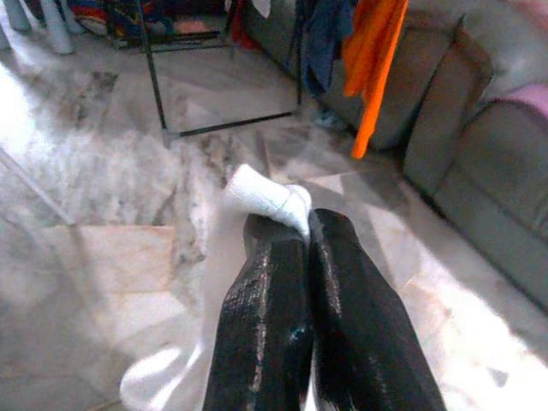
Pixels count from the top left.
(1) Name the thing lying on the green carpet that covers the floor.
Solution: There's no green carpet; the floor is marble-patterned tile.
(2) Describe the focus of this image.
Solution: Somewhat blurry and grainy.
(3) How far does the camera sit from the spot at pixel (x=176, y=138)?
Solution: 1152 mm
(4) How much distance lies between the white cloth located at (x=261, y=194) and the spot at pixel (x=478, y=307), point to point?
Solution: 1002 mm
(5) I need the actual distance from the grey sofa located at (x=480, y=172) to the pale marble-patterned tile floor located at (x=102, y=172), not the on-screen one.
Solution: 1035 mm
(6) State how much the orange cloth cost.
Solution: I can't tell the price of the orange cloth from a photo.
